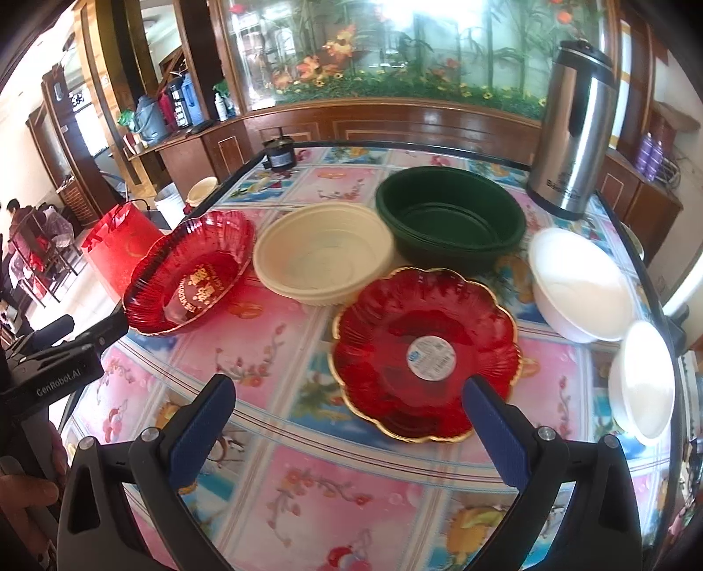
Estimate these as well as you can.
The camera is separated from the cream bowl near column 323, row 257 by thirty-one centimetres.
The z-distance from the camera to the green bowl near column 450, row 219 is thirty-four centimetres.
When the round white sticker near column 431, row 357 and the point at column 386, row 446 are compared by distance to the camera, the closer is the point at column 386, row 446.
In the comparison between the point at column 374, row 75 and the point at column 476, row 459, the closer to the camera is the point at column 476, row 459.
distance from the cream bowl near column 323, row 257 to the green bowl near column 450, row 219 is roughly eighteen centimetres
